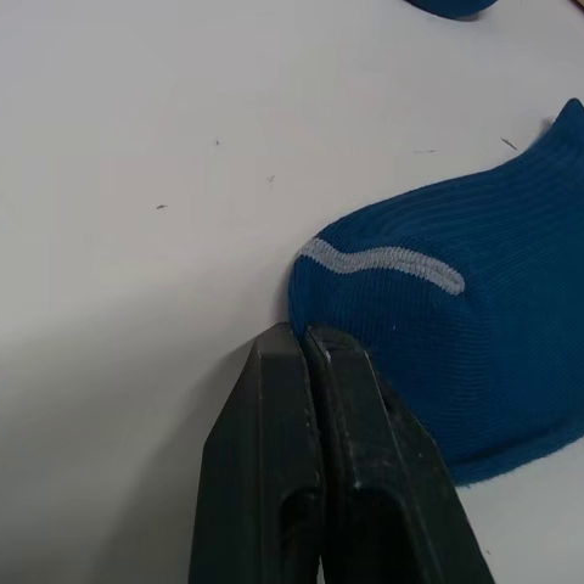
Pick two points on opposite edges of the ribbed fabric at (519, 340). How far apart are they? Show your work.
Physical size ≈ 7.1 cm
Edge pixels: (439, 183), (571, 441)
Apparent size = √((571 − 439)² + (441 − 183)²) = 290 px
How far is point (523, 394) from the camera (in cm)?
10.6
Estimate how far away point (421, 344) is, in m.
0.101
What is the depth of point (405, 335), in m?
0.101
